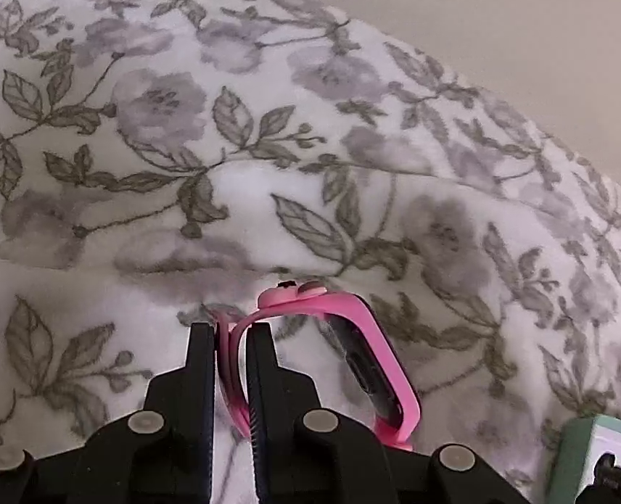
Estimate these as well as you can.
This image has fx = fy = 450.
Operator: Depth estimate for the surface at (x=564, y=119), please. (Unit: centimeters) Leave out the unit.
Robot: 38.2
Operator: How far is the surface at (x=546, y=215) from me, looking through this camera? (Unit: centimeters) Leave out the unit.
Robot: 33.3
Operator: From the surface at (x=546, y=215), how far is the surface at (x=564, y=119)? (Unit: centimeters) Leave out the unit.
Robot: 12.6
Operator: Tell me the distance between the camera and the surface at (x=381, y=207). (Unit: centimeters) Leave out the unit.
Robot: 27.8
